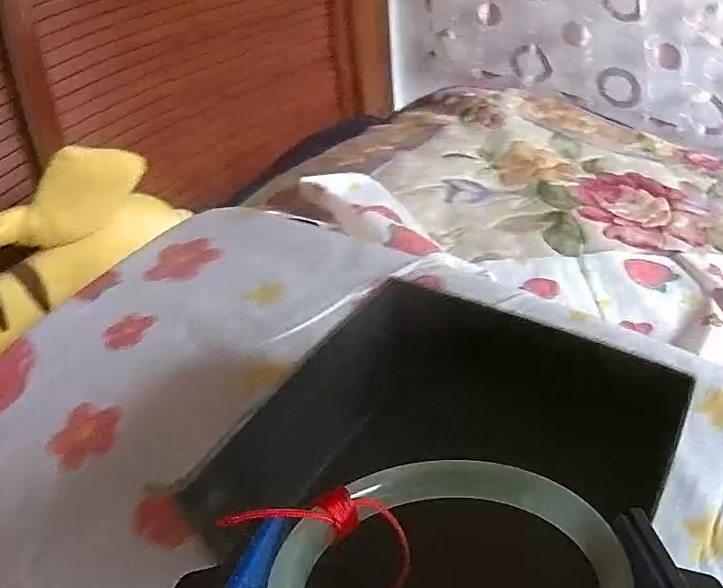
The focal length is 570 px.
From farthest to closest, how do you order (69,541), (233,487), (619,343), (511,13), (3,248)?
(511,13)
(3,248)
(619,343)
(69,541)
(233,487)

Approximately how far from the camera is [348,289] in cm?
33.3

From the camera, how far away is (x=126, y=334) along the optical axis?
0.331m

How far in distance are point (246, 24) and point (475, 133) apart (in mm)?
509

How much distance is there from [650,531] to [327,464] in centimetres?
15.2

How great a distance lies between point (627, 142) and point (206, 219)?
102.3cm

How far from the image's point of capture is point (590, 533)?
101mm

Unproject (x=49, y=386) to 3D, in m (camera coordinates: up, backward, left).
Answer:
(-0.048, -0.303, 0.190)

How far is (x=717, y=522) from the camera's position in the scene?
0.178m

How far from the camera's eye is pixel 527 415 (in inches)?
8.46

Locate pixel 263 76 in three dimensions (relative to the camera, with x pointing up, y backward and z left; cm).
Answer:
(43.2, -106.4, 20.3)

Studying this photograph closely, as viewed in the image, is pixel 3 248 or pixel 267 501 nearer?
pixel 267 501

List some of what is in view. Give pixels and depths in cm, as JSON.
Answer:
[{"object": "floral quilt", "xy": [636, 206], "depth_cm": 90.7}, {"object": "black box", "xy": [499, 399], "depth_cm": 22.1}]

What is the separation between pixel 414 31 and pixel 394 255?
2.034 meters

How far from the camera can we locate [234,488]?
17.9 cm

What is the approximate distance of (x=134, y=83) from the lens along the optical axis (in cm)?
83.7

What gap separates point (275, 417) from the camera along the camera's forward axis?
19.2 cm

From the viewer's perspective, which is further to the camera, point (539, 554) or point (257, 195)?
point (257, 195)
